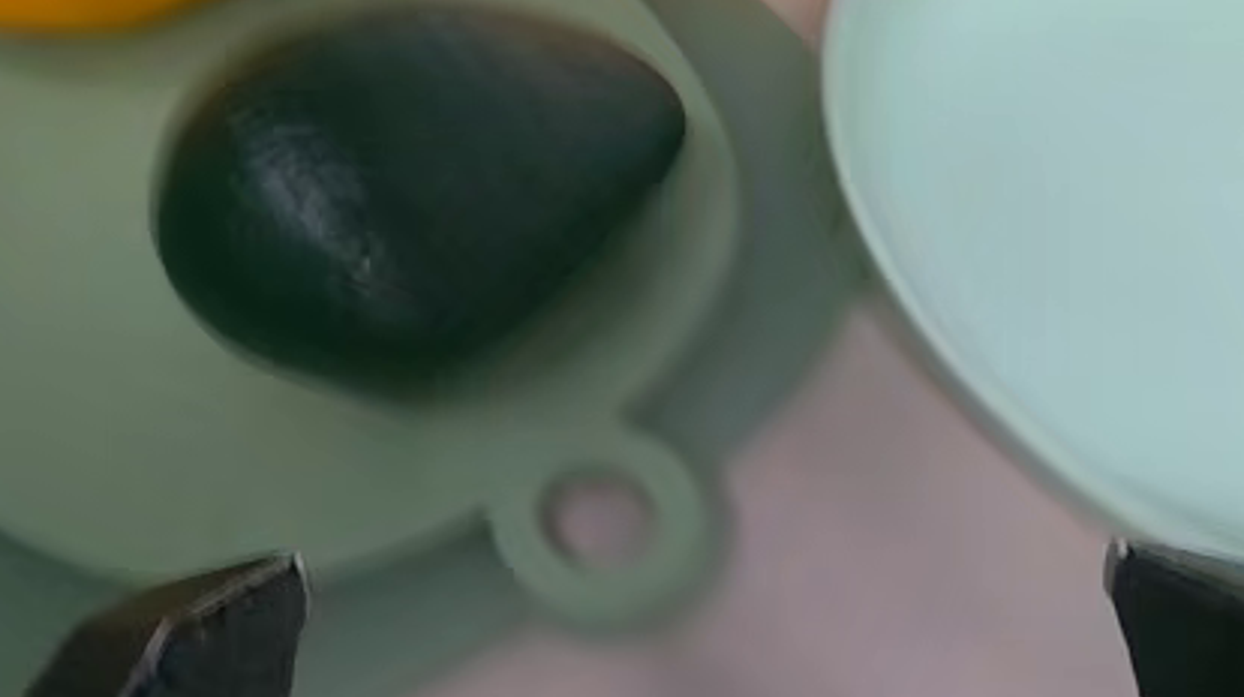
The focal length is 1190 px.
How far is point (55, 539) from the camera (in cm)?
19.2
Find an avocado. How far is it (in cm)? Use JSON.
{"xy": [404, 187], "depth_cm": 16.9}
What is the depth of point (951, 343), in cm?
19.8
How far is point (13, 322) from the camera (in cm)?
21.1
